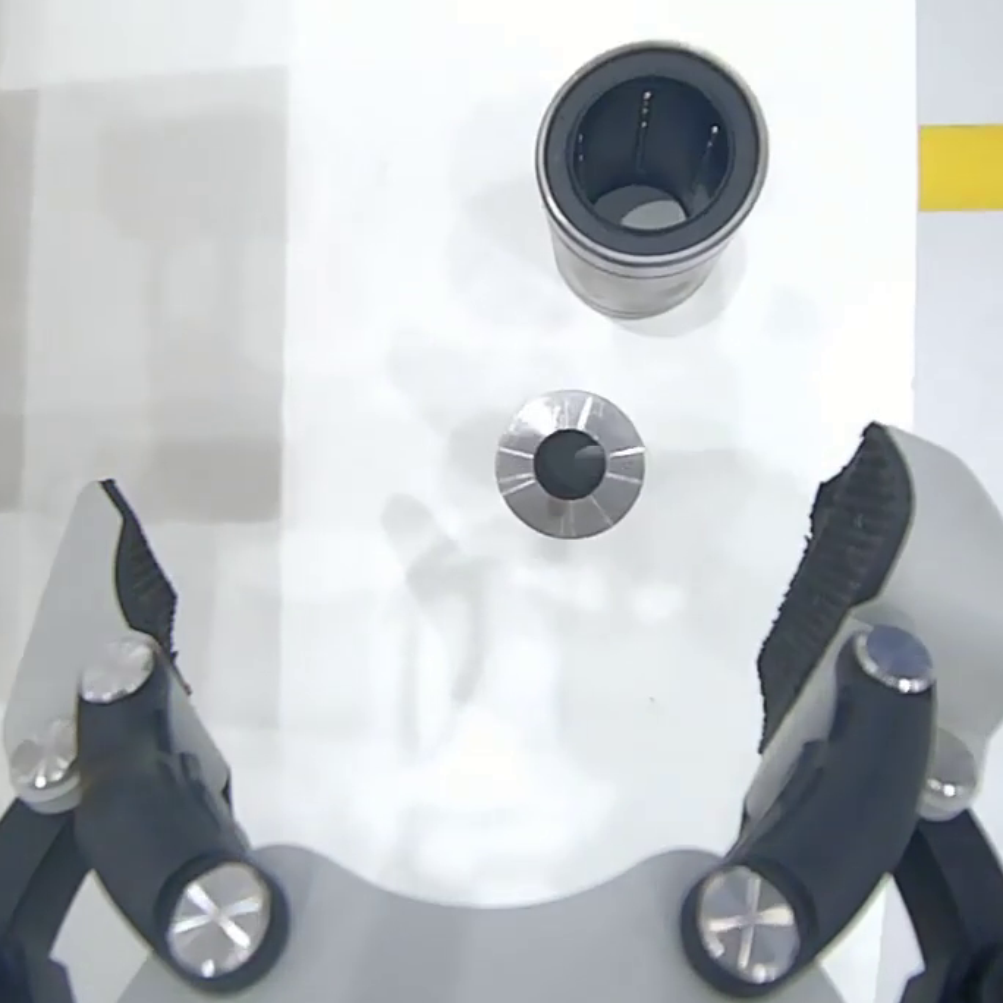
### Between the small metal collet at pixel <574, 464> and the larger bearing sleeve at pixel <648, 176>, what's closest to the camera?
small metal collet

